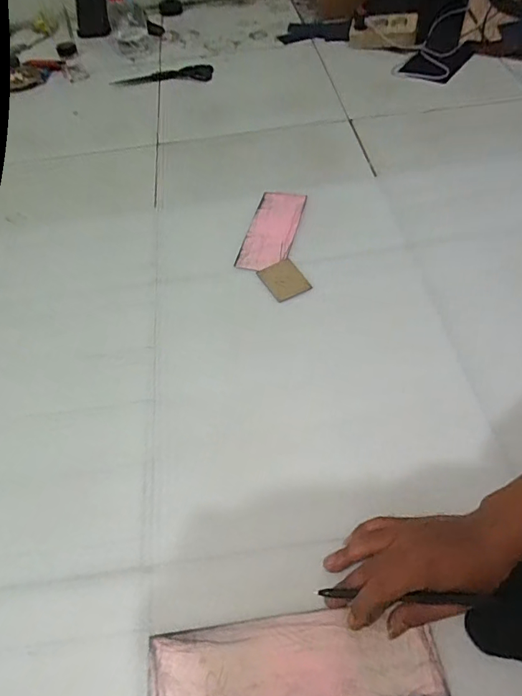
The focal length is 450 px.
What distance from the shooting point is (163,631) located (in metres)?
0.413

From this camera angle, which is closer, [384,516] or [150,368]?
[384,516]

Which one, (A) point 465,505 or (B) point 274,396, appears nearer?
(A) point 465,505

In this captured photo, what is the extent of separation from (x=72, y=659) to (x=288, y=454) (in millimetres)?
280

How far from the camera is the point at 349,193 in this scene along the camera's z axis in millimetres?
793

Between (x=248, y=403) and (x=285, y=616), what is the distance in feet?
0.739

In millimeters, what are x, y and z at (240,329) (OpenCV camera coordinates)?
(-28, -25, 600)

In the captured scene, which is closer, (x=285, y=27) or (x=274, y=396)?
(x=274, y=396)

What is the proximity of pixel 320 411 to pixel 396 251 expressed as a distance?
11.04 inches

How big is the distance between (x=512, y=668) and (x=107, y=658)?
1.152 feet

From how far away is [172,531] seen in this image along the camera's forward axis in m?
0.472

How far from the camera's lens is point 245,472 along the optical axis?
50.5 centimetres

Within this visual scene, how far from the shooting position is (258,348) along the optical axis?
0.585 m

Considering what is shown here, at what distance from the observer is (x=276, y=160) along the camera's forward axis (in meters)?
0.837

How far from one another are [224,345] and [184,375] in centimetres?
6.6

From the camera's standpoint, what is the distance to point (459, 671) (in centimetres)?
38.0

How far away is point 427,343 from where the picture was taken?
59.9 cm

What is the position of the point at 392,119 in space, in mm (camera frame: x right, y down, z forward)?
(262, -456, 896)

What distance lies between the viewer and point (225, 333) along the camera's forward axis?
594 millimetres

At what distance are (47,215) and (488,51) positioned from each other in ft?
3.276

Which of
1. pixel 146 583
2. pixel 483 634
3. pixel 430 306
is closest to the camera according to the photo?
pixel 483 634

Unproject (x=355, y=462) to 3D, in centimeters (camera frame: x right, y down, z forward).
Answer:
(10.7, 12.8, 50.3)

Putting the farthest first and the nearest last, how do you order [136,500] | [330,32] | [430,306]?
[330,32], [430,306], [136,500]
